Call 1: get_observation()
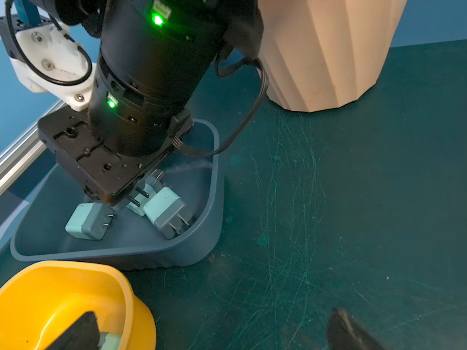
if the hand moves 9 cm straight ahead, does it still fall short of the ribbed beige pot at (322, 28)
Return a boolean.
true

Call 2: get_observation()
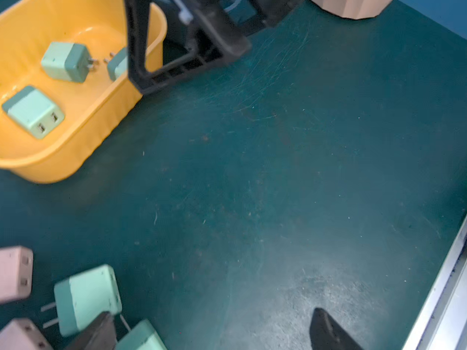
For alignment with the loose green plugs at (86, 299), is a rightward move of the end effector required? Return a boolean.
false

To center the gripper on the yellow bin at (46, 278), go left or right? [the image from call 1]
left

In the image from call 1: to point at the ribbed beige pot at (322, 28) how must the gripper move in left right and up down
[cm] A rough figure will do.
10 cm to the right and 9 cm up

